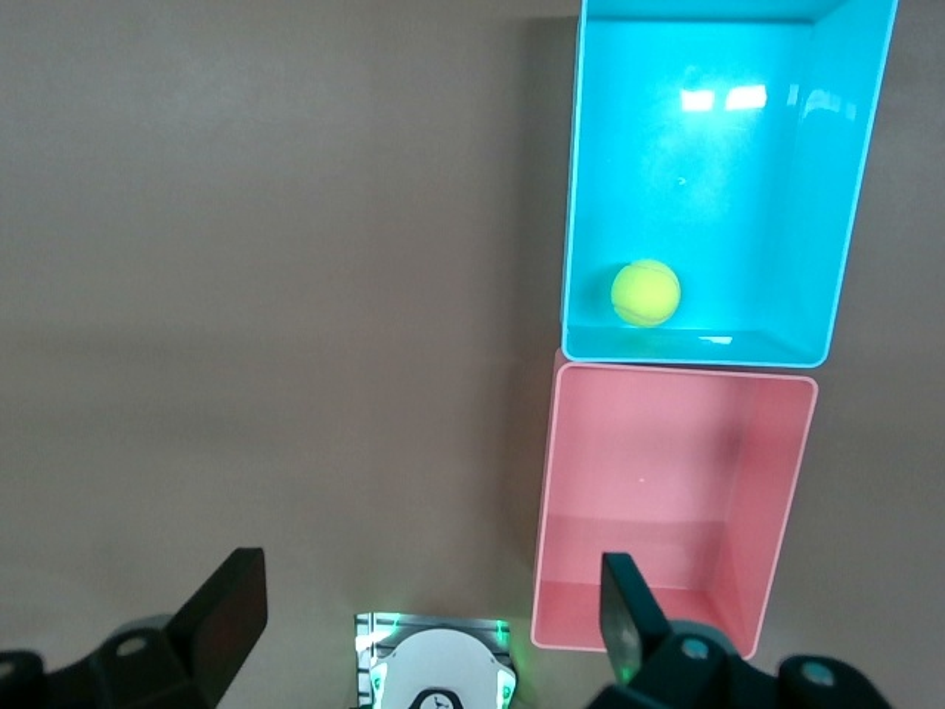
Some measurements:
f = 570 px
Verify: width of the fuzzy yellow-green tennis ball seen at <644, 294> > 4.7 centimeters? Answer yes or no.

yes

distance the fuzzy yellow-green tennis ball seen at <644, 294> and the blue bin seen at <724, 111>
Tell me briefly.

19.9 centimeters or so.

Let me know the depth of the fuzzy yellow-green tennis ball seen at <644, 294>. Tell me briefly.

Roughly 54.2 centimeters.

